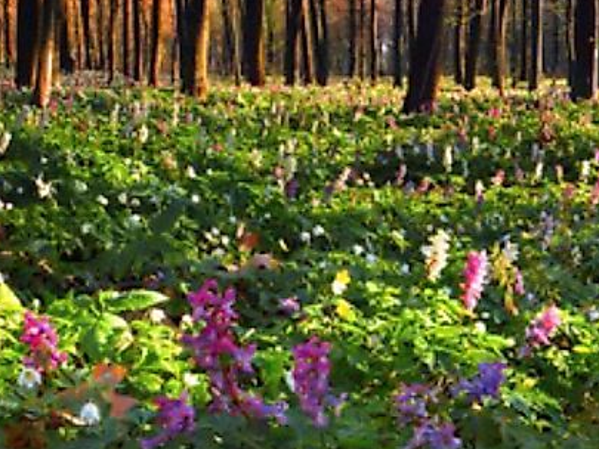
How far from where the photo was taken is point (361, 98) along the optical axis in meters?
18.7

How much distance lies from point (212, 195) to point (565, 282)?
251 cm

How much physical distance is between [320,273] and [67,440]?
99.7 inches

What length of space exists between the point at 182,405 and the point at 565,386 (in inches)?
83.2

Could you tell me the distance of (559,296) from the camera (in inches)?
216

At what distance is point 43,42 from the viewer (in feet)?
43.6

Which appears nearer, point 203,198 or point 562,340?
point 562,340

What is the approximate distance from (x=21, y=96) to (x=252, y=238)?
28.2 feet

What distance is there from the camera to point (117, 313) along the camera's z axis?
446 cm

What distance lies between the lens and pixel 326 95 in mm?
19673

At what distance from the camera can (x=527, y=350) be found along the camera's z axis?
404 centimetres

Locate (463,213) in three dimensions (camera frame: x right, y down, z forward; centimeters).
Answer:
(117, -8, 764)

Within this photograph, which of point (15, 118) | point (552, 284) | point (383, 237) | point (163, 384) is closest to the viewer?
point (163, 384)

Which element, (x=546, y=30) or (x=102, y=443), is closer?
(x=102, y=443)

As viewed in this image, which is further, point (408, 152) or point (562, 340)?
point (408, 152)

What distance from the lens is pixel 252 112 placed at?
13397 mm

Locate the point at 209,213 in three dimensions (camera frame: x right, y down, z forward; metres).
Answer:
(-0.56, -0.07, 6.73)

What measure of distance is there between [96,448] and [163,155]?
20.3ft

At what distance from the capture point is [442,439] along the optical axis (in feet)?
8.83

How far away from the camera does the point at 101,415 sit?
283 cm

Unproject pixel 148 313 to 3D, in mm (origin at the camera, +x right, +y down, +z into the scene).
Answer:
(-658, 392, 4703)

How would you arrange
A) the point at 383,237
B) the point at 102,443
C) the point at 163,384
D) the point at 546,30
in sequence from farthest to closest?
the point at 546,30 > the point at 383,237 > the point at 163,384 > the point at 102,443

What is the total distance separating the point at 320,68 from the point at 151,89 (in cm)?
1448
